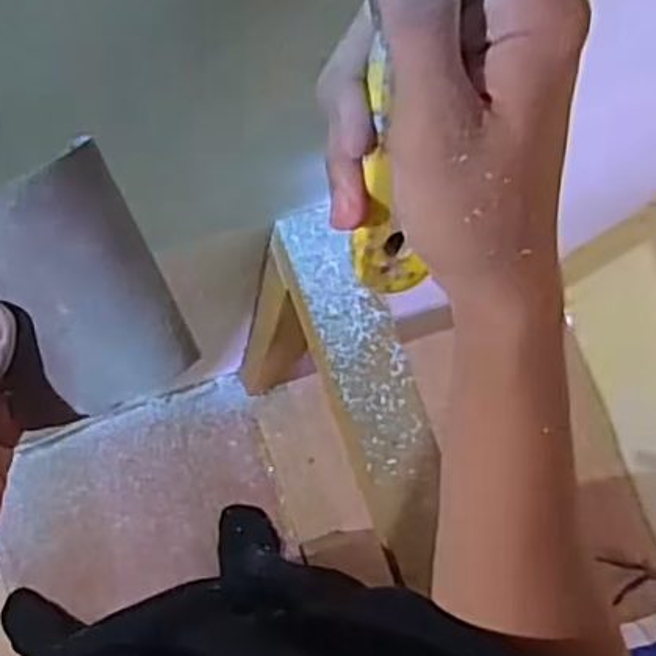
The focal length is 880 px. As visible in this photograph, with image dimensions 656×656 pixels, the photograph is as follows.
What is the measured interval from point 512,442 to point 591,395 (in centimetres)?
140.0

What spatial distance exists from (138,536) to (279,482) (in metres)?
0.279

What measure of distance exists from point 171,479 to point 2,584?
36.9 centimetres

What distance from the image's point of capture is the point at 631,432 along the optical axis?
165.5cm

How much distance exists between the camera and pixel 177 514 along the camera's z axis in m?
1.553

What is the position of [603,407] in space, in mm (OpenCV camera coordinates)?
(480, 152, 1675)

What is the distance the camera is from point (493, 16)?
0.993 feet

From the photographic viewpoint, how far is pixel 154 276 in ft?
1.188

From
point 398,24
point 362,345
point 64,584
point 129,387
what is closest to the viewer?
point 398,24

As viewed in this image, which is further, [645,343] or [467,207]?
[645,343]

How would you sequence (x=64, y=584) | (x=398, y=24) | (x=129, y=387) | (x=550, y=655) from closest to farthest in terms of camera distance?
(x=398, y=24) < (x=129, y=387) < (x=550, y=655) < (x=64, y=584)

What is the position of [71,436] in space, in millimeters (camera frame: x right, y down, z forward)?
(-467, 193, 1546)

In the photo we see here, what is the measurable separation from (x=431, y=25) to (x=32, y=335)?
7.23 inches

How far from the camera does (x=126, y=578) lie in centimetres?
152.3

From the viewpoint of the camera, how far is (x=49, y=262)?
13.27 inches

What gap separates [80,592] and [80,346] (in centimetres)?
129.5

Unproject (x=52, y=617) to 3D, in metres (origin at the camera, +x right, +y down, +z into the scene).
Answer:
(-0.501, 0.528, 1.499)

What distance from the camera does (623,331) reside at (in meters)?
1.618

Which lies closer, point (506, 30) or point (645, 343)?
point (506, 30)

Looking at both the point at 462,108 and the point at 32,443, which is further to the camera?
the point at 32,443

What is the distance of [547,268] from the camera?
33.9 centimetres

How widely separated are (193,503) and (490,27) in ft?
4.413

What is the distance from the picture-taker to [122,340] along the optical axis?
359 millimetres
